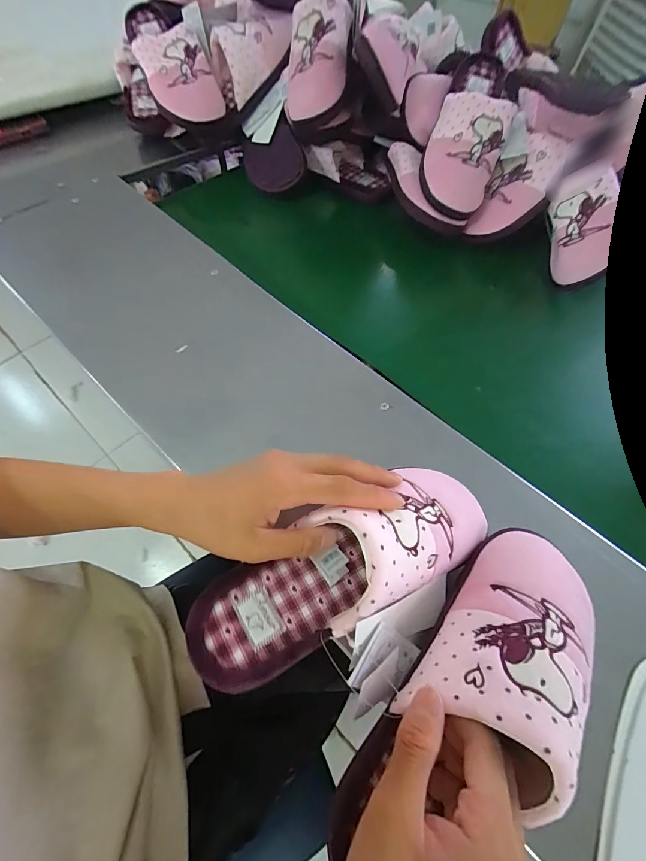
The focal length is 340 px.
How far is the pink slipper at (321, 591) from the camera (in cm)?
25.8
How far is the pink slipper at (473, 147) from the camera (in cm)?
51.0
